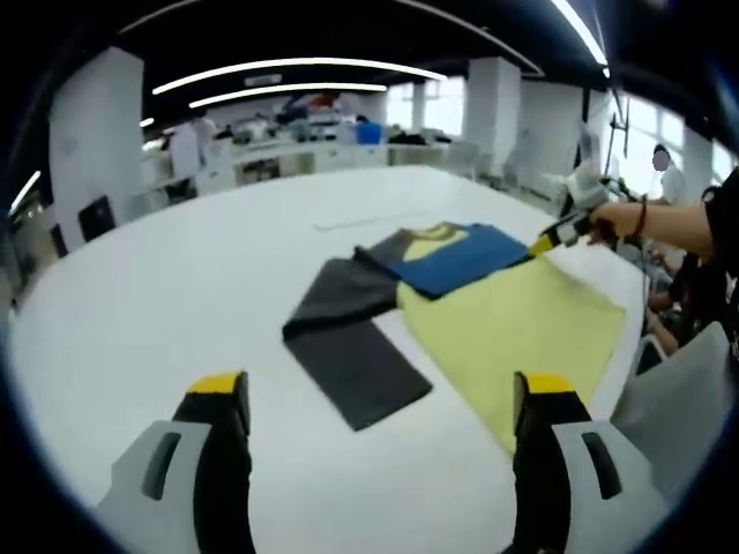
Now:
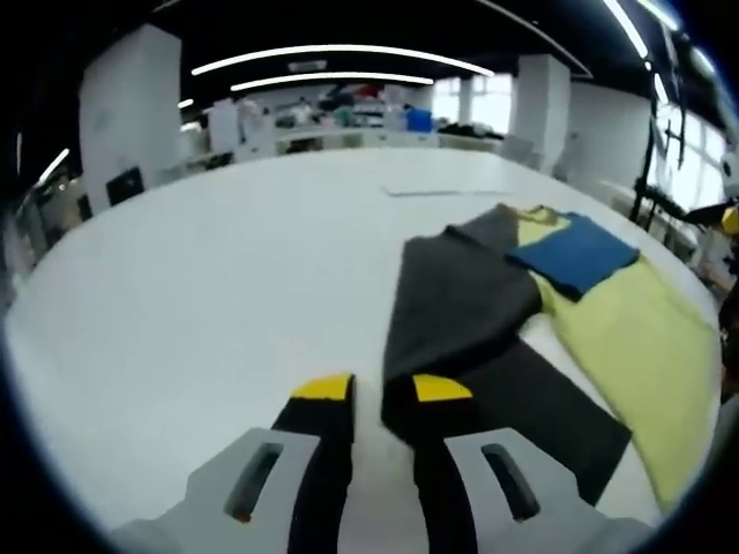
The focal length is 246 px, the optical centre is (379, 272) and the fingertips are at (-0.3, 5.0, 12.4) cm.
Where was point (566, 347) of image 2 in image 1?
[410, 329]
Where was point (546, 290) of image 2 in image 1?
[405, 293]
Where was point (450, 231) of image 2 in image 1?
[358, 252]
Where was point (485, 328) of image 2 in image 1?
[333, 313]
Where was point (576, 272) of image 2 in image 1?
[442, 278]
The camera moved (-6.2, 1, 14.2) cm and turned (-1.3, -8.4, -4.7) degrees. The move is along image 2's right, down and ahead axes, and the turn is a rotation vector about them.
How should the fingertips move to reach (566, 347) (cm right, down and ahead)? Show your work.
In image 1: (410, 329)
Lens distortion: too large to triangulate
Depth ~ 13.3 cm
Right of the camera ~ 13.5 cm
Down from the camera ~ 5.4 cm
Offset = (right, down, depth) - fingertips = (13.5, 5.4, 13.3) - (-0.3, 5.0, 12.4) = (13.8, 0.4, 0.9) cm
Is that point where the fingertips would close? no
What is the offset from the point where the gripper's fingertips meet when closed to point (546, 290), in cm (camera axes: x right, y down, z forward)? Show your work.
In image 1: (405, 293)
Lens distortion: too large to triangulate
Depth ~ 17.7 cm
Right of the camera ~ 14.5 cm
Down from the camera ~ 1.5 cm
Offset = (right, down, depth) - fingertips = (14.5, 1.5, 17.7) - (-0.3, 5.0, 12.4) = (14.8, -3.5, 5.3) cm
Is that point where the fingertips would close? no
